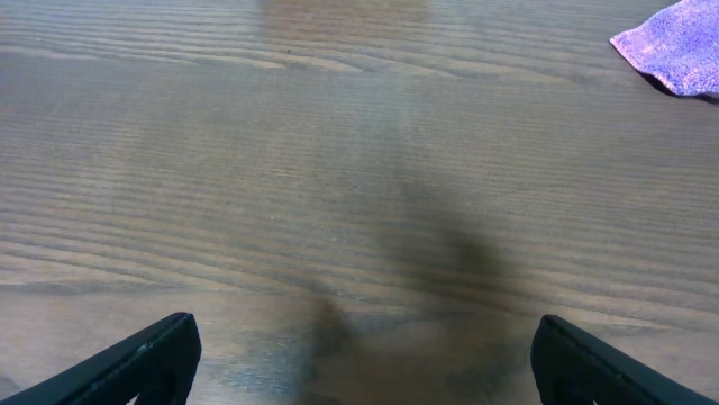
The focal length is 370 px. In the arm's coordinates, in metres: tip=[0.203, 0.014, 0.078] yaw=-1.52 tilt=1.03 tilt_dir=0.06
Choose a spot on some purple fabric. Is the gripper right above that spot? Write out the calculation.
Purple fabric: pixel (670, 46)
Spot straight below the gripper: (362, 378)
Gap right in the picture ≈ 0.235 m
Gap up in the picture ≈ 0.232 m
Picture right, in the arm's axes = (cos(yaw), sin(yaw)) = (cos(-1.52), sin(-1.52)) = (0.051, -0.999)
Picture up, in the arm's axes = (-sin(yaw), cos(yaw)) = (0.999, 0.051)
Move = gap right × picture right + gap up × picture up = 0.235 × (0.051, -0.999) + 0.232 × (0.999, 0.051) = (0.244, -0.223) m
New position = tip + move = (0.203, 0.014) + (0.244, -0.223) = (0.447, -0.209) m
Length of the move = √(0.244² + (-0.223)²) = 0.331 m
Lined up (within 0.02 m)? 0.331 ≥ 0.02, so no
